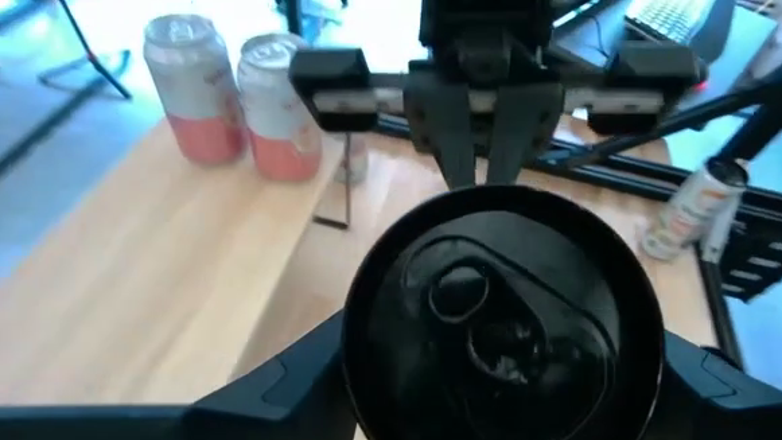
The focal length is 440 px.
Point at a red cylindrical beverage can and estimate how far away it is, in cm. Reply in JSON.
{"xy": [283, 129], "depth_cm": 37.1}
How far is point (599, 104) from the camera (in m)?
0.210
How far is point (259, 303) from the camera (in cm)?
34.7
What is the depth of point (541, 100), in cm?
20.3
